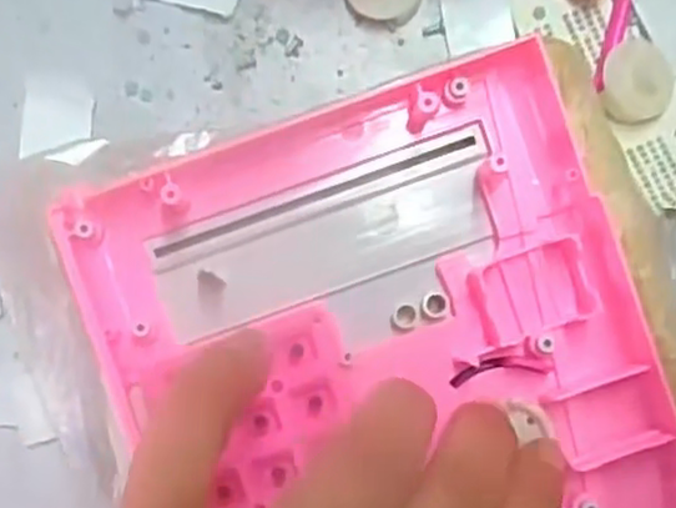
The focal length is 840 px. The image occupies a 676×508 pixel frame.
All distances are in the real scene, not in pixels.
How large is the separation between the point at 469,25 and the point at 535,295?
0.089m

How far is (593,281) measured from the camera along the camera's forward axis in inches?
8.80

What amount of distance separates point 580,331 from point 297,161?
88 millimetres

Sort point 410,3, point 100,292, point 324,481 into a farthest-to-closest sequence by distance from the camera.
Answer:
point 410,3 > point 100,292 > point 324,481

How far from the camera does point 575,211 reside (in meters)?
0.224

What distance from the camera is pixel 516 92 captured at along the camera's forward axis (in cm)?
22.4

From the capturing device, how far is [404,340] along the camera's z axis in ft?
0.741

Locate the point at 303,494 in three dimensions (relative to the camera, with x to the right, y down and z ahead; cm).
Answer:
(-0.7, 4.7, 16.1)

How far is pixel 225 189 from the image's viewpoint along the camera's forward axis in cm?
22.6

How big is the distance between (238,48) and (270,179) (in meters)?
0.055

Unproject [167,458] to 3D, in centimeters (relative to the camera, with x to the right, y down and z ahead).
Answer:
(-3.2, 3.8, 15.5)

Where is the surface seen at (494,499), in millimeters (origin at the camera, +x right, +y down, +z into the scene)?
(33, 52, 177)

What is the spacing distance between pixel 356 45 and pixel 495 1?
44 mm

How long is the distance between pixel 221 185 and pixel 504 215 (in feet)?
0.248

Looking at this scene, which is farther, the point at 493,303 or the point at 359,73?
the point at 359,73

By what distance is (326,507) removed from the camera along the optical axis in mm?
160

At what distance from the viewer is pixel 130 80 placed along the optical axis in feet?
0.855

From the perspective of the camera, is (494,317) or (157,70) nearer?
(494,317)

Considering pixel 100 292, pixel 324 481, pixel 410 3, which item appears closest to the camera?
pixel 324 481

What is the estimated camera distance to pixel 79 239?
215 millimetres

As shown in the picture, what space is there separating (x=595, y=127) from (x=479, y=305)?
55 millimetres

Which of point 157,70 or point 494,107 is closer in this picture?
point 494,107

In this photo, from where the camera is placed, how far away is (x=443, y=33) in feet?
0.863
